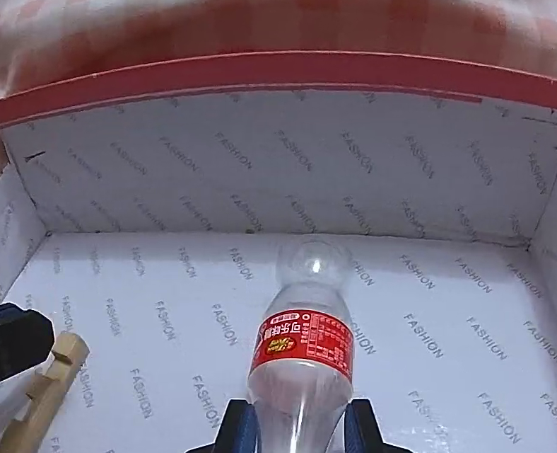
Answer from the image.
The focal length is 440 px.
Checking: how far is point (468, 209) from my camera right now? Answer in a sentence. The estimated depth of point (468, 209) from the camera is 18.9 cm.
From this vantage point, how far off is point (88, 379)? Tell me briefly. Point (88, 379) lies at roughly 16.0 cm from the camera.
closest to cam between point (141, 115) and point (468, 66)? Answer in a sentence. Point (141, 115) and point (468, 66) differ in depth, and the closer of them is point (468, 66).
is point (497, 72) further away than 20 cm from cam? Nope
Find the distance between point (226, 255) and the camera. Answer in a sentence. Seen from the camera, point (226, 255) lies at a depth of 20.9 cm.
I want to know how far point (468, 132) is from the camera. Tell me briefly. The scene depth at point (468, 132) is 16.5 cm.
